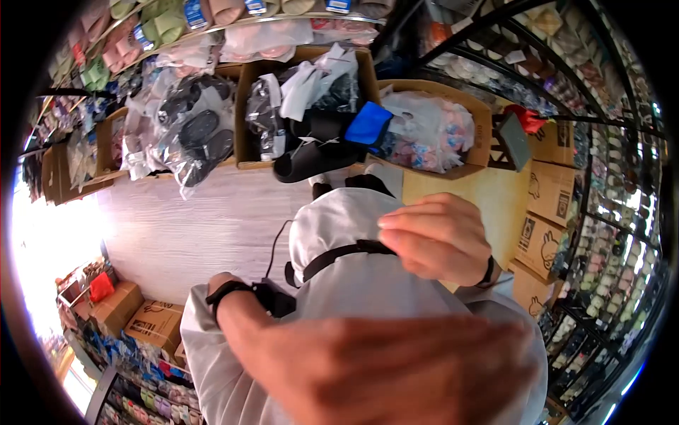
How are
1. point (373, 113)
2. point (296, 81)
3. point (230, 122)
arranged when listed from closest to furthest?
point (296, 81), point (373, 113), point (230, 122)

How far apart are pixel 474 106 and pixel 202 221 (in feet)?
6.861

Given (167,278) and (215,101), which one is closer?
(215,101)

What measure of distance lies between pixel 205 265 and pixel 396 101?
5.991 feet

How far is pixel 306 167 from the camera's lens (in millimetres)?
606

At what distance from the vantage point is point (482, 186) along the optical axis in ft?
6.451

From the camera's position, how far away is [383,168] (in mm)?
1526

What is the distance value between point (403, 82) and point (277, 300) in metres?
1.094

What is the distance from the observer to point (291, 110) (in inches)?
20.35

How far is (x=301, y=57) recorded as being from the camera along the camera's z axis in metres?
0.592

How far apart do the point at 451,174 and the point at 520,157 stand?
69.0 centimetres

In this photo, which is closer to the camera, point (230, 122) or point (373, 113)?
point (373, 113)

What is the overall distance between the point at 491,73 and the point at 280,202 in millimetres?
1522

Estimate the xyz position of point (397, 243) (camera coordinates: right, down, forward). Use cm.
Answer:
(3.6, 2.1, 15.1)

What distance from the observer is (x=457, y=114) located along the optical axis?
1.101 metres

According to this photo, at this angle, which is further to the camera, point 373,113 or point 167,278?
point 167,278

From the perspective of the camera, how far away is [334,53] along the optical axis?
0.502 m

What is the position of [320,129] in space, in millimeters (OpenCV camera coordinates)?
(-77, -250, 605)

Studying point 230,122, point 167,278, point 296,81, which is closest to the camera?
point 296,81

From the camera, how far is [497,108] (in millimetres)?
1436

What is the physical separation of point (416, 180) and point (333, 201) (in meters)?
1.301

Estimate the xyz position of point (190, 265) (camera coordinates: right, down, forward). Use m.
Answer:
(-1.350, 0.448, 1.492)

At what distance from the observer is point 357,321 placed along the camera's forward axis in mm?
93
